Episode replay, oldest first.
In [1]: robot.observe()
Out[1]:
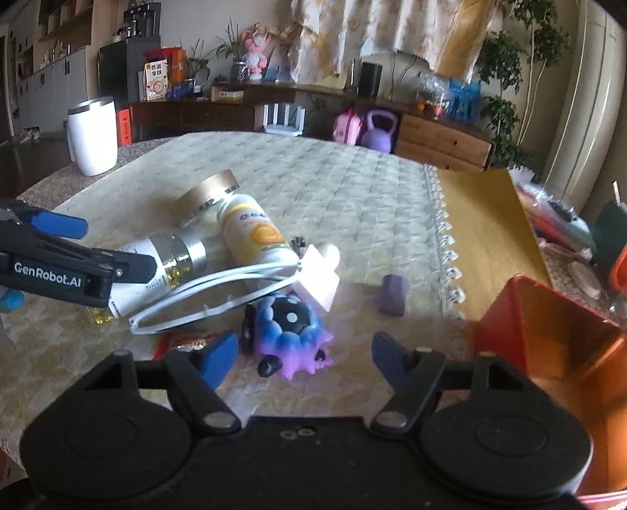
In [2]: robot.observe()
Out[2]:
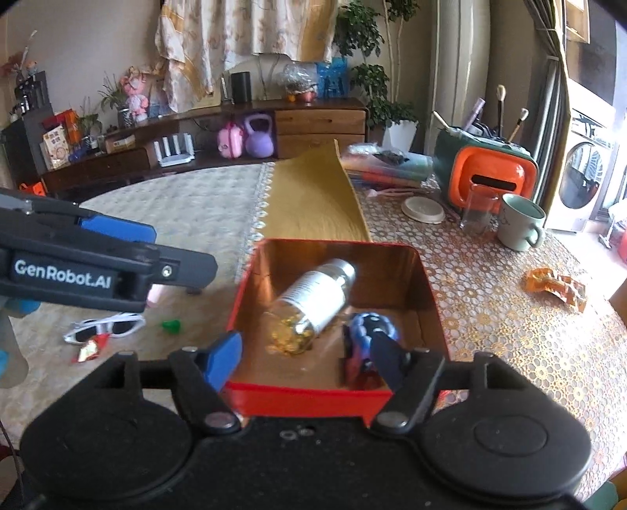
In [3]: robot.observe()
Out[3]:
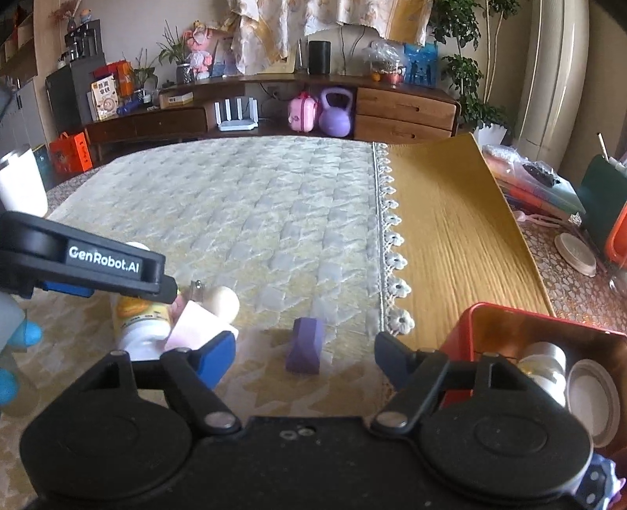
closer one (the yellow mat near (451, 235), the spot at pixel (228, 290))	The spot at pixel (228, 290)
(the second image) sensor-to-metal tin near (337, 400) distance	19 cm
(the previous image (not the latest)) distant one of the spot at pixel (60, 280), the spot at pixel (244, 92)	The spot at pixel (244, 92)
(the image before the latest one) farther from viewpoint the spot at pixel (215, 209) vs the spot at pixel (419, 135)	The spot at pixel (419, 135)
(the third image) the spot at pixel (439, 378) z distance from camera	7 cm
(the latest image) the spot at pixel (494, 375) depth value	7 cm
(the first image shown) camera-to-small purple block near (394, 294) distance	24 cm
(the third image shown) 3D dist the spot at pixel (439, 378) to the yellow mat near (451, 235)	27 cm
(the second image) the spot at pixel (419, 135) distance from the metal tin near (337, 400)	183 cm
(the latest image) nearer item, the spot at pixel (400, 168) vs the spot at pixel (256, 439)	The spot at pixel (256, 439)
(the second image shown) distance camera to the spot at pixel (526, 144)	107 cm
